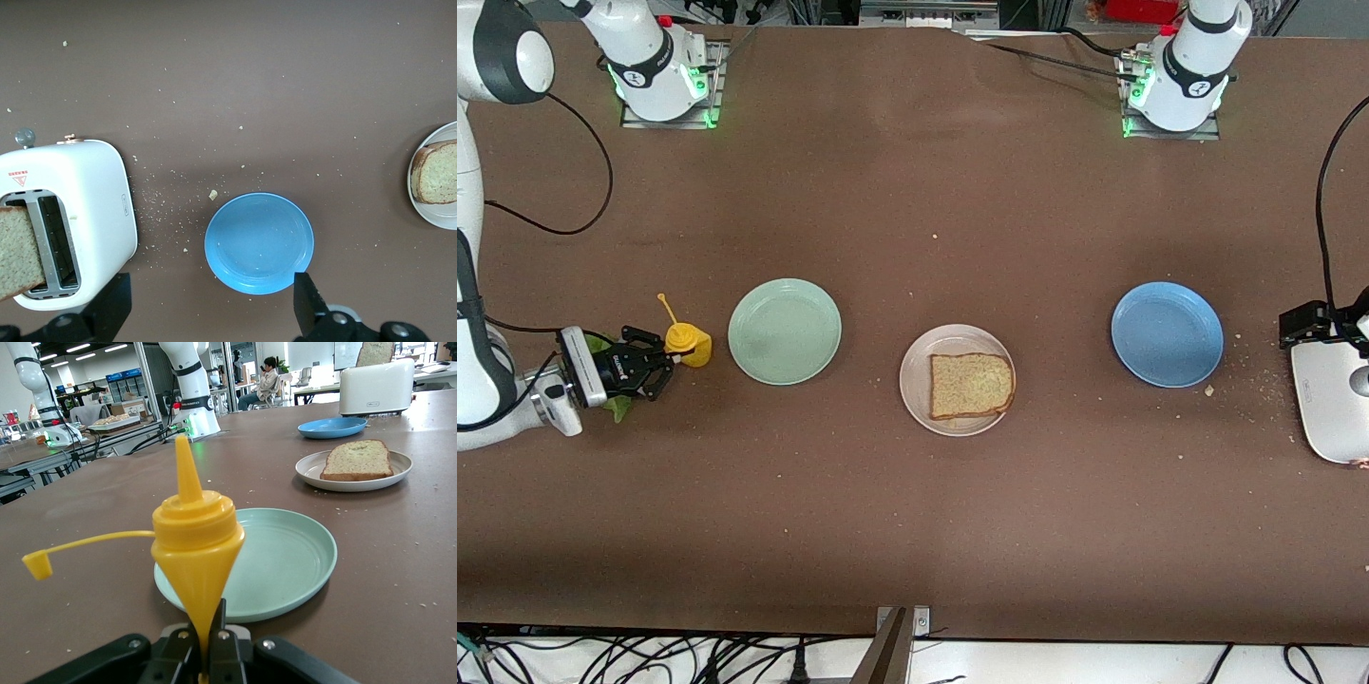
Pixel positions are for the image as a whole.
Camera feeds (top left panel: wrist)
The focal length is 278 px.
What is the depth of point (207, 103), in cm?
48.2
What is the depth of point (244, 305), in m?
0.551
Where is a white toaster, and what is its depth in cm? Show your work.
Position in the image: (92, 185)
Edges: (57, 144), (81, 304)
Apparent size = sqrt((81 - 57)^2 + (304 - 144)^2) = 162 px
Physical size ≈ 22.2 cm
Depth = focal length * physical size / apparent size = 278 * 22.2 / 162 = 38.1 cm
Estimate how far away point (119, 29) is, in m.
0.461
